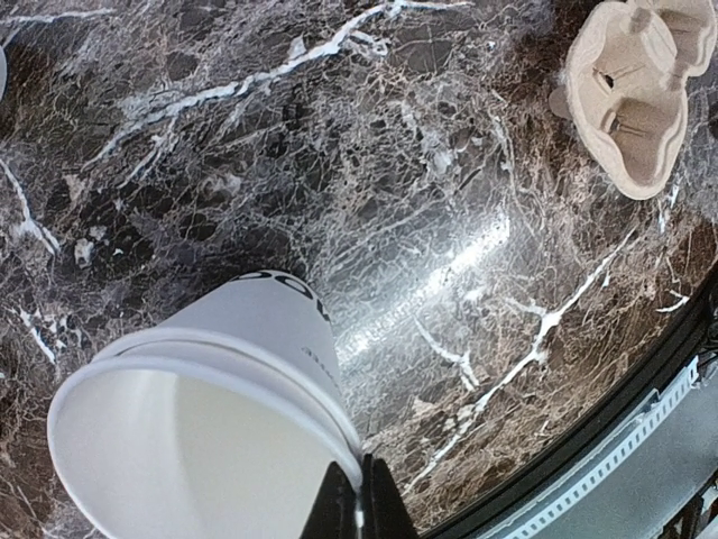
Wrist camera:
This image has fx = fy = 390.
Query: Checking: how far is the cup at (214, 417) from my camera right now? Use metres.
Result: 0.141 m
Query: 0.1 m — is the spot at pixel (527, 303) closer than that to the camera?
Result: no
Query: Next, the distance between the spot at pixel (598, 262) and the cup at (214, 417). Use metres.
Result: 0.255 m
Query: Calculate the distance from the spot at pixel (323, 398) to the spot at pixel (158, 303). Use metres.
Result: 0.142 m
